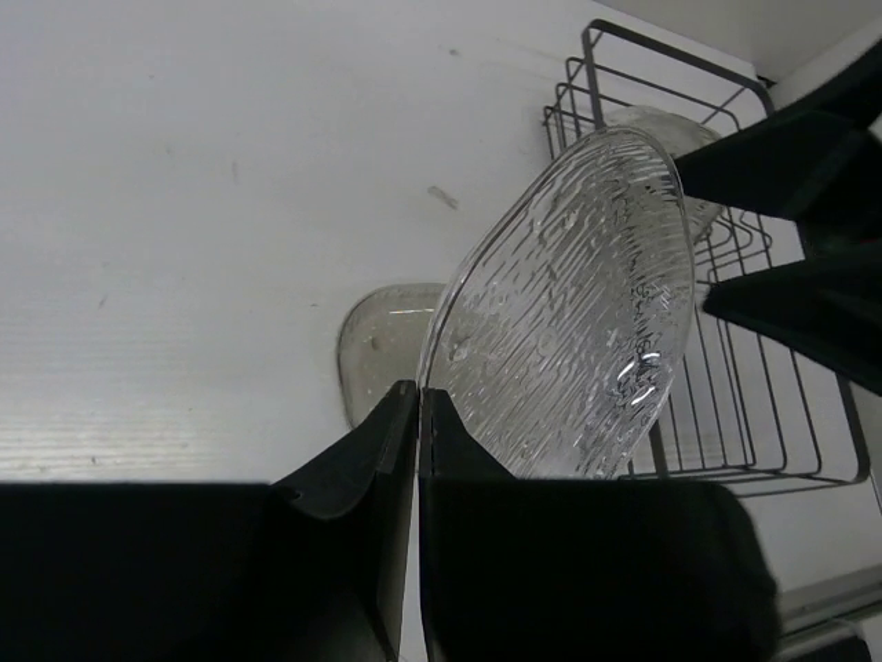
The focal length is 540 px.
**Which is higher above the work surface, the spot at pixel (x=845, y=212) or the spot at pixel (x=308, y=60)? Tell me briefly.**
The spot at pixel (x=845, y=212) is higher.

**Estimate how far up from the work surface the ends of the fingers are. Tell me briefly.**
The tips are 24.1 centimeters up.

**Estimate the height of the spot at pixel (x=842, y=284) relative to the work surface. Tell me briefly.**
It's 28.4 centimeters up.

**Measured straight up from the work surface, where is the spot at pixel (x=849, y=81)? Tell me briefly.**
It's 28.4 centimeters up.

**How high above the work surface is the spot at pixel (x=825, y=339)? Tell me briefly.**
Its height is 26.8 centimeters.

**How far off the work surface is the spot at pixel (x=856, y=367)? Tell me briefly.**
It's 27.1 centimeters up.

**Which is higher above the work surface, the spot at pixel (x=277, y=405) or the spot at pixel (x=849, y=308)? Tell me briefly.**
The spot at pixel (x=849, y=308) is higher.

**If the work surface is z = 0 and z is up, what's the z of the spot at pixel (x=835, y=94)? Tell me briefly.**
It's 27.9 centimeters up.

